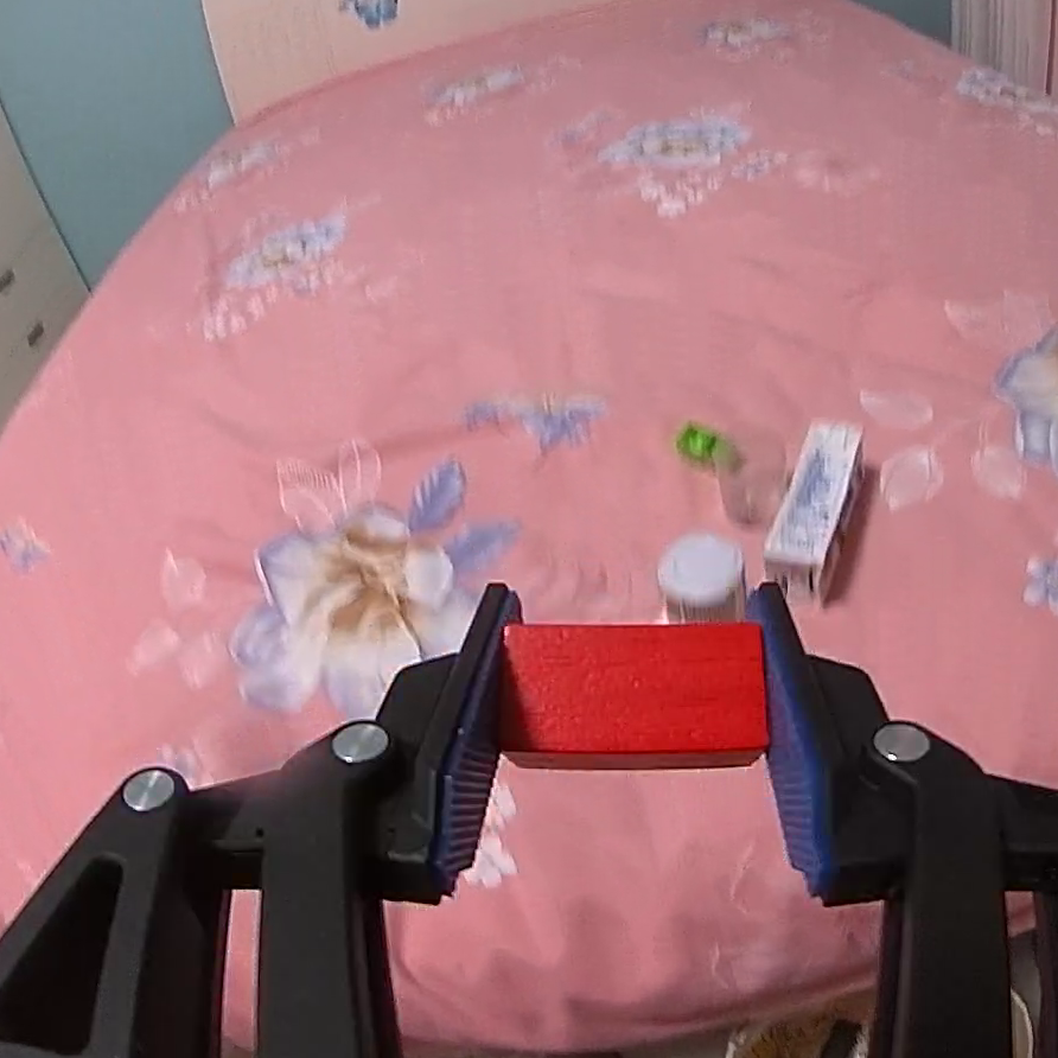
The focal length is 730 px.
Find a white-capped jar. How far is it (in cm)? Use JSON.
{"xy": [700, 578], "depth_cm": 39.5}
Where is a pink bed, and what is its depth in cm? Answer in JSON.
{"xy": [514, 305], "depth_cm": 75.0}
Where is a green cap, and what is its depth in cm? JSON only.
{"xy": [696, 443], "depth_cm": 54.6}
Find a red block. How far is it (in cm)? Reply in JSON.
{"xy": [635, 705], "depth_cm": 10.0}
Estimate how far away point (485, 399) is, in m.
0.634
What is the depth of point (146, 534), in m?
0.573
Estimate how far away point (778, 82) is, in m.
1.182
